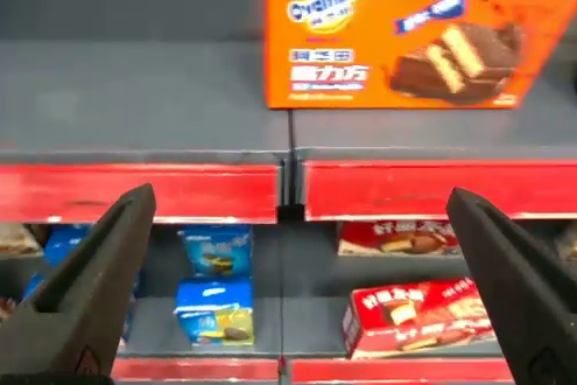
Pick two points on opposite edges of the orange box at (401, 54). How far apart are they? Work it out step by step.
Actual size ≈ 18.0 cm
Opposite edges: (264, 54), (549, 54)
Size in pixels = 549 − 264 = 285 px
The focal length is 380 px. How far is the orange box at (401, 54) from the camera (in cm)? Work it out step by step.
Depth = focal length × actual size / size in pixels = 380 × 18.0 / 285 = 24.0 cm
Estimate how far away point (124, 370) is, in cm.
57.7
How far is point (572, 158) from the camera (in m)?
0.25
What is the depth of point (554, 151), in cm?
25.0
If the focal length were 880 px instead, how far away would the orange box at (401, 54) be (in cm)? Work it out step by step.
Depth = focal length × actual size / size in pixels = 880 × 18.0 / 285 = 55.6 cm
